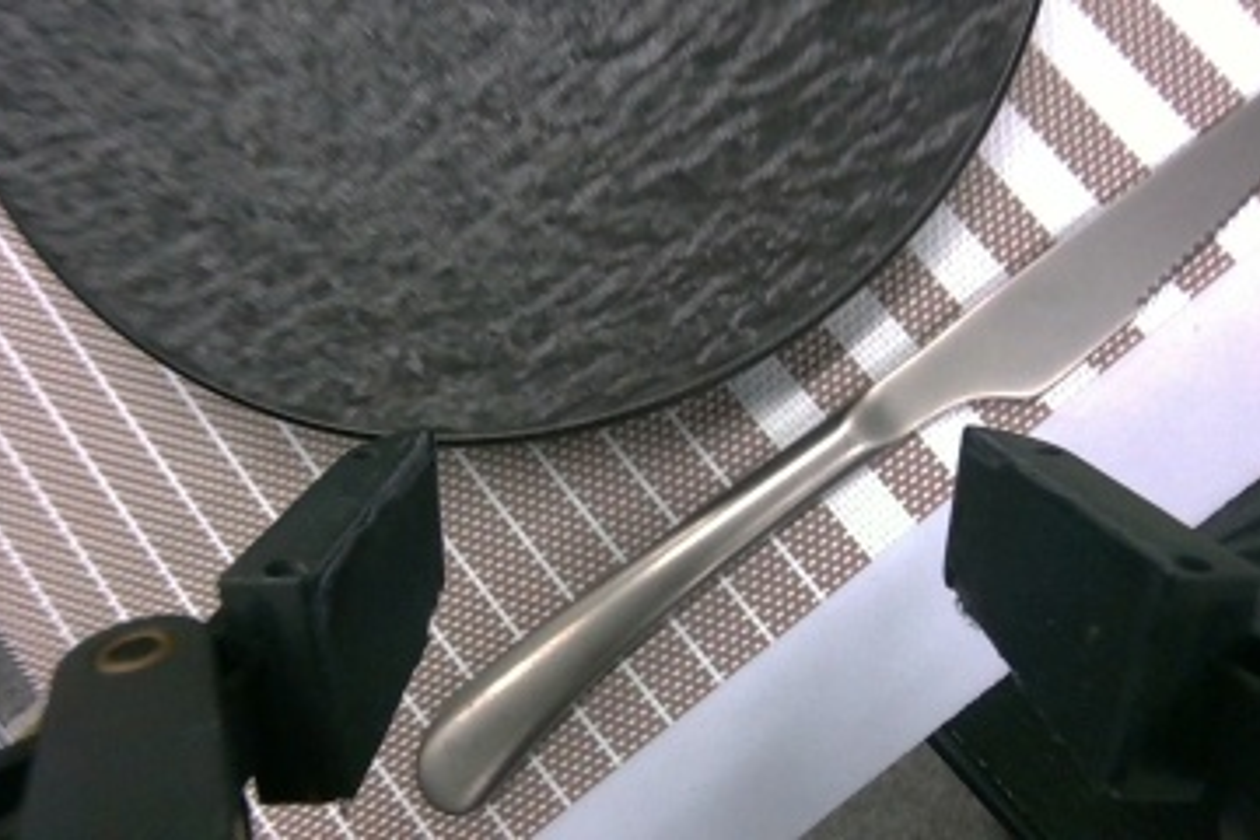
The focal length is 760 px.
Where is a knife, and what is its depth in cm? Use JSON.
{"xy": [1037, 327], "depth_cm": 14.6}
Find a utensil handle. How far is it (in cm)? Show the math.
Location: (516, 698)
Edge pixels: (424, 786), (840, 417)
Size in pixels = √((840 − 424)² + (786 − 417)²) = 556 px
True size ≈ 10.7 cm
Distance from the camera = focal length × true size / size in pixels = 760 × 10.7 / 556 = 14.6 cm
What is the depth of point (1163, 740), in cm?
6.7
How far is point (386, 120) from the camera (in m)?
0.147
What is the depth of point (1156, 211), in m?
0.145
